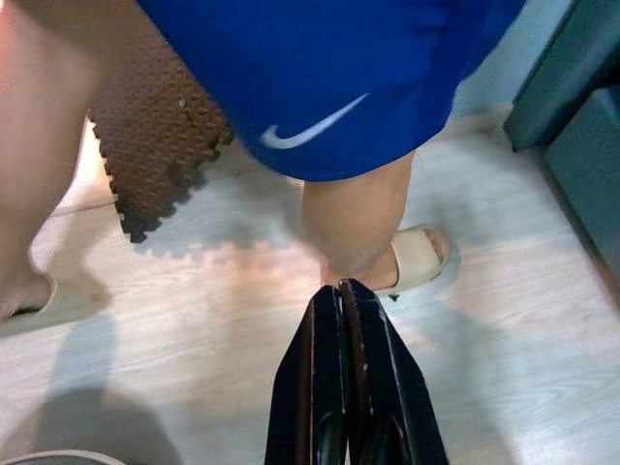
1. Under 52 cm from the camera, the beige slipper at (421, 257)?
no
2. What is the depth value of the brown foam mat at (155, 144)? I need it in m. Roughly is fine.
Close to 0.76 m.
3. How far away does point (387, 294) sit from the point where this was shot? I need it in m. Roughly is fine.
Around 0.70 m.
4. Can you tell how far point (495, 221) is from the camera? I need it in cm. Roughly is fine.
That's 77 cm.
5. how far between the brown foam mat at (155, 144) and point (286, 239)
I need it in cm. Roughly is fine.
Around 31 cm.
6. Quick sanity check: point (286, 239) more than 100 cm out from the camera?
no
